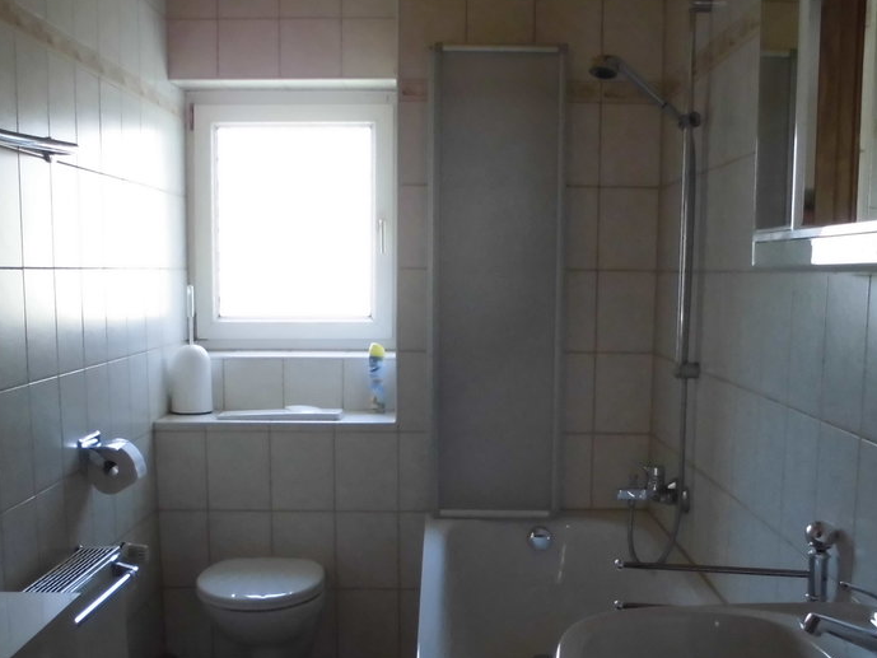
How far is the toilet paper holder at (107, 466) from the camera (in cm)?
289.0
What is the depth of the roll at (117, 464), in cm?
285.8
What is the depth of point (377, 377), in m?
3.755
